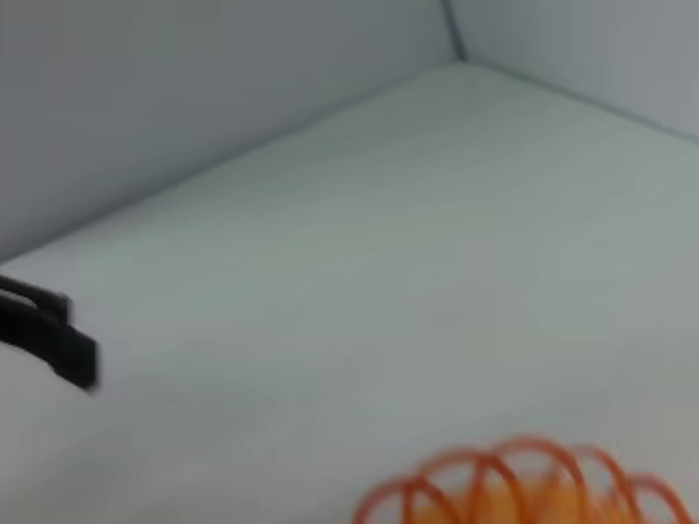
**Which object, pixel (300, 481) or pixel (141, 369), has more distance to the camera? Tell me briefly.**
Checking pixel (300, 481) against pixel (141, 369), the farther from the camera turns out to be pixel (141, 369).

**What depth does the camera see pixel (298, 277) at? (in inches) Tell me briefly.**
The camera sees pixel (298, 277) at a depth of 29.8 inches.

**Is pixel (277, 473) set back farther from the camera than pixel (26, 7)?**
No

